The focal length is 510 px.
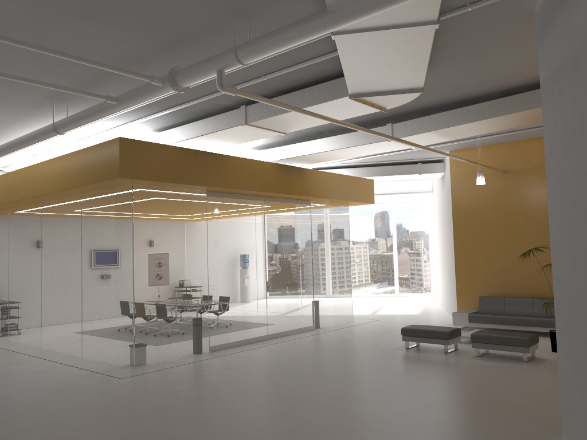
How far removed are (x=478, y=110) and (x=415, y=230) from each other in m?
13.2

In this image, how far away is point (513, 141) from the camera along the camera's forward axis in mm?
12314

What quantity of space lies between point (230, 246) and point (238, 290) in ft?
3.17

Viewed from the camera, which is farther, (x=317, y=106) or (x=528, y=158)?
(x=528, y=158)

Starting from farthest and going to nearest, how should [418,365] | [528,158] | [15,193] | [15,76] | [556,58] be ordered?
[528,158]
[15,193]
[418,365]
[15,76]
[556,58]

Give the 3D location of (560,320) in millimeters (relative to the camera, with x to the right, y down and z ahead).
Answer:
(2665, 1003, 5067)

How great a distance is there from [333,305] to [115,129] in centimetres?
705

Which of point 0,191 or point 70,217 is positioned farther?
point 0,191

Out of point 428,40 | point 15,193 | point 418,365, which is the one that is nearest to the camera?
point 428,40

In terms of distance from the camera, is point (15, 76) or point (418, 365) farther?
point (418, 365)

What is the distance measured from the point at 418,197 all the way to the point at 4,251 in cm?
1525

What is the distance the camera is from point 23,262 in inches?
479

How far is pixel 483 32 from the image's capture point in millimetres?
6060

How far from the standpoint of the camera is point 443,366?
843 cm

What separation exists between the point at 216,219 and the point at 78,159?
9.50 feet

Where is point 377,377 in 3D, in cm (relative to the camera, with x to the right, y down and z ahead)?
(129, 242, 780)

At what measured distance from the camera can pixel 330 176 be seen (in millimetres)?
12973

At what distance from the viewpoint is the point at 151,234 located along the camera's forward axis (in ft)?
30.9

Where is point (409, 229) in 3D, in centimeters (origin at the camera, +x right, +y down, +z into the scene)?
(485, 40, 2134)

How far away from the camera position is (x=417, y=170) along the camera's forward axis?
14.6 metres

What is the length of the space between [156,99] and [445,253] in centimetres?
1040

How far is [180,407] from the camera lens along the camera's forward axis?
6604 mm

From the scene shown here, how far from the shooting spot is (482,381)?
24.2 ft
